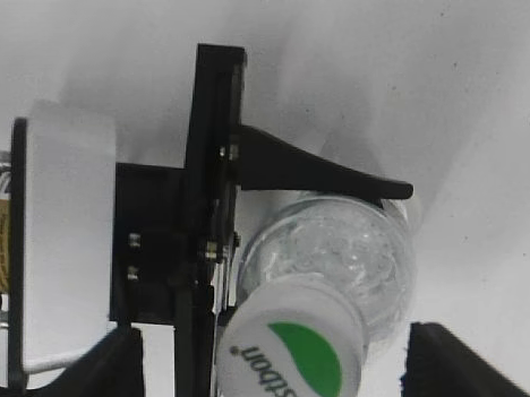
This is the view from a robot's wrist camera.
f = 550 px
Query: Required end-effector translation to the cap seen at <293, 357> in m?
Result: right 0.003 m / up 0.010 m / back 0.011 m
